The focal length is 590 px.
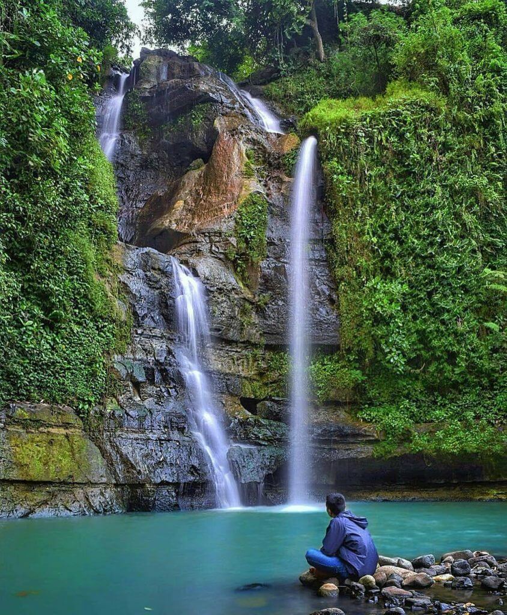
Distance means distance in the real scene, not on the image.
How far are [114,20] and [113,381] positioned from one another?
1872cm

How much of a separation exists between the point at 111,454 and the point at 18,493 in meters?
1.86

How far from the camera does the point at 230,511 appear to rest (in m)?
12.0

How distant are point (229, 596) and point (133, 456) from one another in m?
6.68

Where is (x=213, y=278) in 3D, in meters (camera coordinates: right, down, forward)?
(-1.09, -0.78, 16.06)

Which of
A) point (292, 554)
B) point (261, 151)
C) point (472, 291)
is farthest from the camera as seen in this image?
point (261, 151)

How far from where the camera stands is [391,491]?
560 inches

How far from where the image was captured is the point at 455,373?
49.4 feet

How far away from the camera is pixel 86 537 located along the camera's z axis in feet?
28.9

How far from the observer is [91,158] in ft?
53.5

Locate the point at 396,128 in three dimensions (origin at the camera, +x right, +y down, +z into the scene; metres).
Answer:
(4.24, -5.32, 17.47)

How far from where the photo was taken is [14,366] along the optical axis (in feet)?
38.8

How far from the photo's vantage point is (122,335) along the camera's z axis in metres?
13.8

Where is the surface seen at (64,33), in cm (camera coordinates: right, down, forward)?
(-468, -677, 1456)

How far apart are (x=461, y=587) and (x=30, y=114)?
1187cm

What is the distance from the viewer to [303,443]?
46.6 feet

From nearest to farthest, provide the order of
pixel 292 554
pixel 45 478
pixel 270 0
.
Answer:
pixel 292 554
pixel 45 478
pixel 270 0

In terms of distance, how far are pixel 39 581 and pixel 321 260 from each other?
496 inches

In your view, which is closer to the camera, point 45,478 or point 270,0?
point 45,478

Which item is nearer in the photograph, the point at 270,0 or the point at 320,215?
the point at 320,215

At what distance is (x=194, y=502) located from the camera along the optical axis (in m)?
12.4

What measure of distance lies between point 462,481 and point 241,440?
540cm

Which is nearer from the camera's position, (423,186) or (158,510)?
(158,510)
